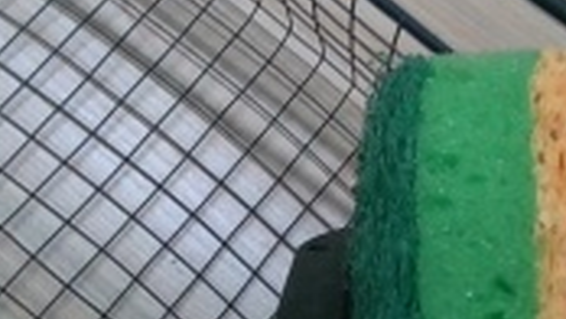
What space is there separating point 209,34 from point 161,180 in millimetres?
52

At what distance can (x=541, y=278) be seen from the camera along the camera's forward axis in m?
0.062

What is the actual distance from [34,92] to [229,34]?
0.204 ft

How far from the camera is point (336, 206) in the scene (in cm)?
22.1

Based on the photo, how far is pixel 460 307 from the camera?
0.204ft

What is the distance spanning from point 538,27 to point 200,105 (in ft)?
0.388

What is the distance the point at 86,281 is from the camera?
0.701 feet

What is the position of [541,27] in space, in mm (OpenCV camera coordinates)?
(90, -46, 242)

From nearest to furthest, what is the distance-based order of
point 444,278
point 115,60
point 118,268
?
point 444,278, point 118,268, point 115,60

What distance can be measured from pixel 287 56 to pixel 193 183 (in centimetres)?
5.2

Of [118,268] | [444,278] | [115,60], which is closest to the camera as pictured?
[444,278]

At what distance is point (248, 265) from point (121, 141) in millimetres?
55

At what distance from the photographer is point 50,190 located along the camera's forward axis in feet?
0.730

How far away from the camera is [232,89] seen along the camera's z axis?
0.233 metres

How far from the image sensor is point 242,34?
241 millimetres

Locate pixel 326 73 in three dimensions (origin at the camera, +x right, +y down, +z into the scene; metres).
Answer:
(0.015, -0.028, 0.236)

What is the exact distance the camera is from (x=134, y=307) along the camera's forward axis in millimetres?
211

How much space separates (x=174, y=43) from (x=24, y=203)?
0.067 m

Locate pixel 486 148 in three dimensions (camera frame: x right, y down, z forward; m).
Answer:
(0.020, -0.001, 0.068)

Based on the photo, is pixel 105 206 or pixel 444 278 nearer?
pixel 444 278

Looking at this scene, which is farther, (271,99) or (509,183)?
(271,99)

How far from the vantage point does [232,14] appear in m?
0.243

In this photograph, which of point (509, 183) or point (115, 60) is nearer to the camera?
point (509, 183)
